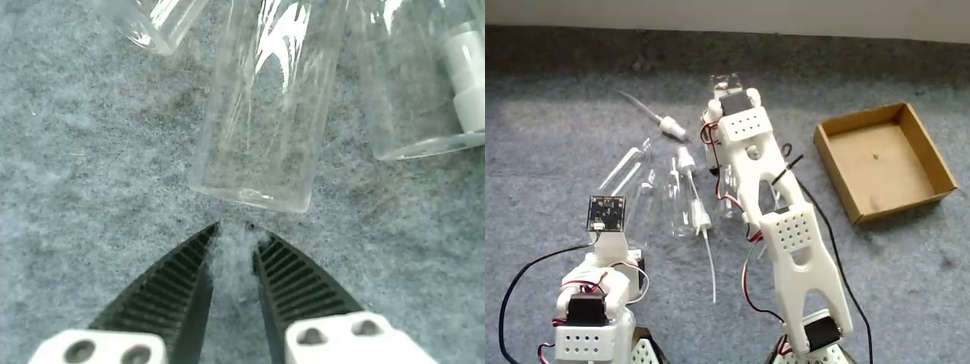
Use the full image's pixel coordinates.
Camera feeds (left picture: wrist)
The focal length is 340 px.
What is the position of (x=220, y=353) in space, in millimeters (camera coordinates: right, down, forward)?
(-8, 67, 133)

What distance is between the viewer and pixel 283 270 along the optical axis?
0.11 meters

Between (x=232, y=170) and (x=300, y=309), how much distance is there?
0.224ft

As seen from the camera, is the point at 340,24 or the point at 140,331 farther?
the point at 340,24

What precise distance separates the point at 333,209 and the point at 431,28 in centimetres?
8.9

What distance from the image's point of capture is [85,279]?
139 mm

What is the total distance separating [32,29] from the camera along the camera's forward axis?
0.491 ft

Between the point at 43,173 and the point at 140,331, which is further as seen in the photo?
the point at 43,173

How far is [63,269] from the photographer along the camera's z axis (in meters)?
0.14

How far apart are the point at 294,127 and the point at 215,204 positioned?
0.05 m

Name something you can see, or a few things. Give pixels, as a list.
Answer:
- clear bottle [261,113]

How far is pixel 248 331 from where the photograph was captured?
0.13 meters

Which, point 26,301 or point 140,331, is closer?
point 140,331

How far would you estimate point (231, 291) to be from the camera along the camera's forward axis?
131 millimetres

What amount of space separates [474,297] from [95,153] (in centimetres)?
16.4

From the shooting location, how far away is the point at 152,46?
0.15m

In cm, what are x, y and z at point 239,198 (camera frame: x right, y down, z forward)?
(-0.1, 0.7, 14.1)

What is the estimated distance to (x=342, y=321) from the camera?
0.08m
